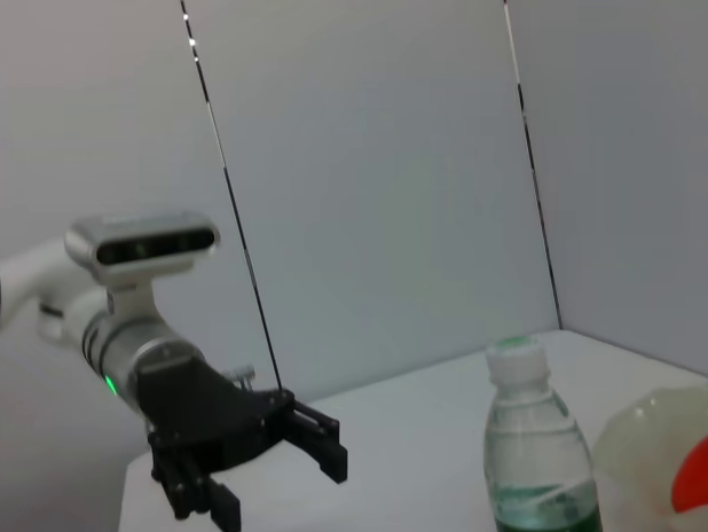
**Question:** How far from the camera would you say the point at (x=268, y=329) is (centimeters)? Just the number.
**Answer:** 88.9

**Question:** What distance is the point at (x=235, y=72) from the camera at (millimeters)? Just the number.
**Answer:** 840

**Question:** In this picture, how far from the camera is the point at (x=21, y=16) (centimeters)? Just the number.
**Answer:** 77.8

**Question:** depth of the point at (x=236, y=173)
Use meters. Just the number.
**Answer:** 0.855

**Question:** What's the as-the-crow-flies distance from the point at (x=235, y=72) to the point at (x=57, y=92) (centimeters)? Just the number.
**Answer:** 19.9

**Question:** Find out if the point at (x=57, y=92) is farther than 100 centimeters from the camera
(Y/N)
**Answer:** N.

